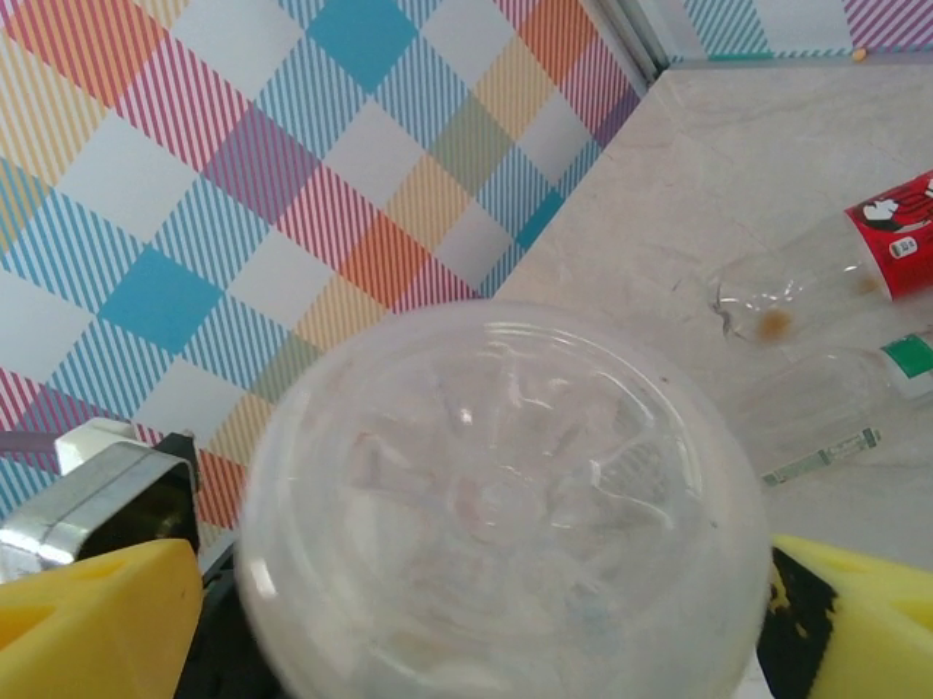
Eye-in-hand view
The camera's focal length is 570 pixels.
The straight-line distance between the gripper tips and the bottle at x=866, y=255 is 39.5 cm.
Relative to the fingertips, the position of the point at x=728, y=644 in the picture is lower.
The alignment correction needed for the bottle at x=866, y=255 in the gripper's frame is 26.3 cm to the right and 3.5 cm down.
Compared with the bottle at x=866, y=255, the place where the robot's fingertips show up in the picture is lower.
